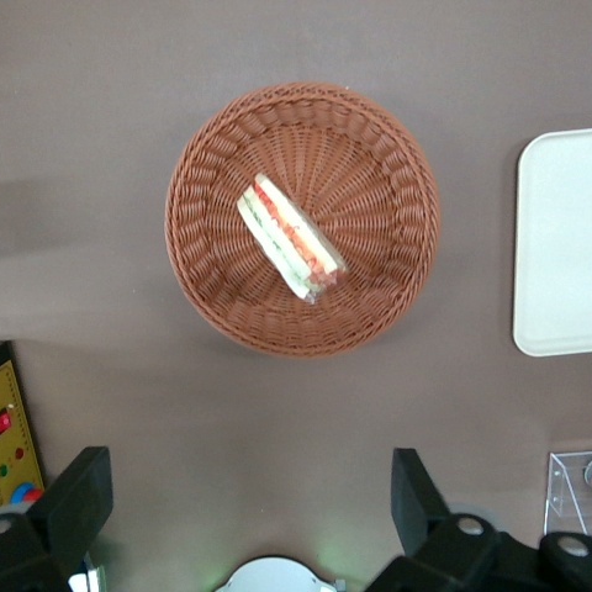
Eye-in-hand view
If the basket located at 386,310 slid sideways at a constant speed, which way, left or right, would get it out of the photo sooner?
Answer: Right.
Which one could be packed into the other's tight-fitting case, the basket located at 386,310 or the sandwich?
Answer: The sandwich.
Would cropping away the left half of the photo leave the part of the basket located at 386,310 in it?
Answer: Yes.
